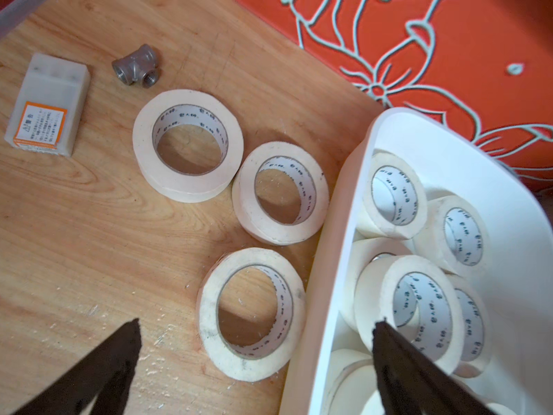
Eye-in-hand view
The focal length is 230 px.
How much should the end effector move right or left, up or down, and forward or back to get to the tape roll at [181, 107]? -> Left by 3.1 inches, up by 2.3 inches, forward by 8.5 inches.
Would the small labelled box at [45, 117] remain out ahead of the end effector after it moves 3.7 inches forward? -> Yes.
Is the small labelled box left or right of the robot hand? -> Left.
Give the up/down error between the gripper's forward axis and the small labelled box, measured in the wrist camera view. -> Up by 2.1 inches.
